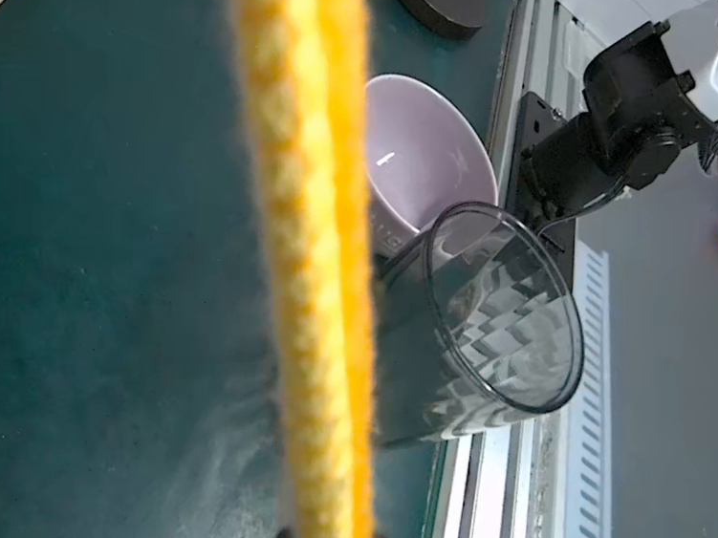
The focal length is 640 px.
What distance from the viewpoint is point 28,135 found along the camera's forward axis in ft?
1.024

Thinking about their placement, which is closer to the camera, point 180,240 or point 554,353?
point 554,353

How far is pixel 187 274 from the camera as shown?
335mm

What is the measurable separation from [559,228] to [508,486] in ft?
0.696

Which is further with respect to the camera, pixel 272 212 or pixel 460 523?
pixel 460 523

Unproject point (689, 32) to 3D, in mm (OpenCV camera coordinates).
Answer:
(225, -152, 433)

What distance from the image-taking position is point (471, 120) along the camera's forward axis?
543 mm

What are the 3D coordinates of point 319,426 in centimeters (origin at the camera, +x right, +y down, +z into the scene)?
(-0.4, 1.5, 6.7)

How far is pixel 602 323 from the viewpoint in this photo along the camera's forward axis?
0.526m

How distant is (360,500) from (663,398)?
0.526 metres

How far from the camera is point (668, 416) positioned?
0.529 metres

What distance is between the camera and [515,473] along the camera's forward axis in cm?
41.4

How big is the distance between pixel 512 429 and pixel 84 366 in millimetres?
269

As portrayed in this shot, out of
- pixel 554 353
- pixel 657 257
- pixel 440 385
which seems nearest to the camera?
pixel 440 385

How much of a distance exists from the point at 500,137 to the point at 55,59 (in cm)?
36.2

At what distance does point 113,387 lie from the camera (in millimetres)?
293

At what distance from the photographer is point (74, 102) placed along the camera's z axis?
0.332 m

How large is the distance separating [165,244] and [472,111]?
0.316m

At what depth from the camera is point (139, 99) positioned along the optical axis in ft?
1.169

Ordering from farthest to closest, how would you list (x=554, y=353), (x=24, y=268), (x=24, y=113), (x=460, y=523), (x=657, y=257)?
(x=657, y=257) > (x=460, y=523) > (x=24, y=113) > (x=24, y=268) > (x=554, y=353)

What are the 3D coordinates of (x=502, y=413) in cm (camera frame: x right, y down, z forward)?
(5.2, 4.8, 24.1)

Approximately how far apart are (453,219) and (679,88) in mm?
275

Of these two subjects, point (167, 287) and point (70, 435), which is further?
point (167, 287)
